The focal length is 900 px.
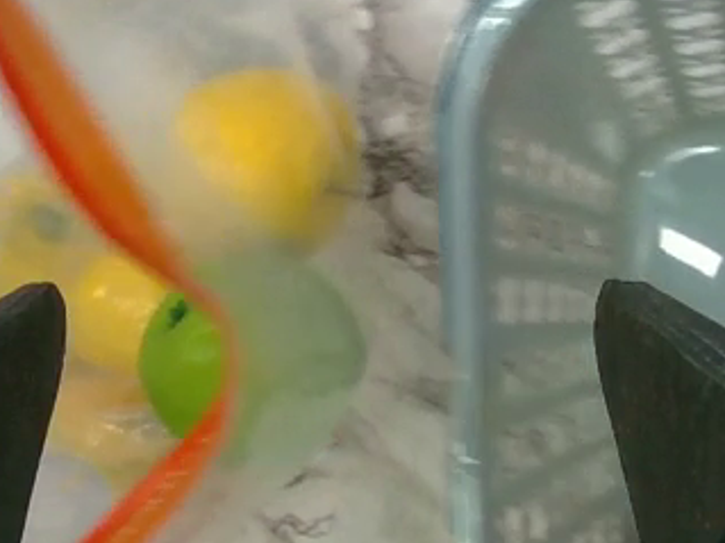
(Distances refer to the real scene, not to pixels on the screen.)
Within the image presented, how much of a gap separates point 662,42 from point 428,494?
0.239 m

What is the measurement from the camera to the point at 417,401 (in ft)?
1.420

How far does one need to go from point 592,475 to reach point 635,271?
0.094 metres

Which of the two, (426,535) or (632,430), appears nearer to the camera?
(632,430)

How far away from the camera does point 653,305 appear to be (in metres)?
0.128

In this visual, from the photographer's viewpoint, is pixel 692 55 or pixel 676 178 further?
pixel 676 178

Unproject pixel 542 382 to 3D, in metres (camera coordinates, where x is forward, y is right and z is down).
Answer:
(0.298, 0.059, 0.036)

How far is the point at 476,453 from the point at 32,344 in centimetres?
14.5

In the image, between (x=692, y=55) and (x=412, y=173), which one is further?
(x=412, y=173)

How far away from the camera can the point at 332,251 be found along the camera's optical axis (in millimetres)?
450

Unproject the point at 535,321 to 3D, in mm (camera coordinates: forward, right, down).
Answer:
(288, 55, 16)

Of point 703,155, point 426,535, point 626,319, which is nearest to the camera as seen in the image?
point 626,319

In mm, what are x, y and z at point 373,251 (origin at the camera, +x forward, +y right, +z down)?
(446, 6, -11)

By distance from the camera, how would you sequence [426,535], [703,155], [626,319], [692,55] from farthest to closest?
1. [426,535]
2. [703,155]
3. [692,55]
4. [626,319]

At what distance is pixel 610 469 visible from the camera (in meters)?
0.369

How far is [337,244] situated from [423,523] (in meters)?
0.139

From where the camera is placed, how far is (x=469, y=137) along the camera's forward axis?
0.244m

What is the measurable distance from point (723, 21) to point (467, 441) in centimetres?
14.9

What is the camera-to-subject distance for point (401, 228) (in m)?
0.440

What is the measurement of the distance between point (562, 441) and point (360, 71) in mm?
223

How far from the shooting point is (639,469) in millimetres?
131

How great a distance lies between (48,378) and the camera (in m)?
0.144

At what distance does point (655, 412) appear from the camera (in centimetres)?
12.3
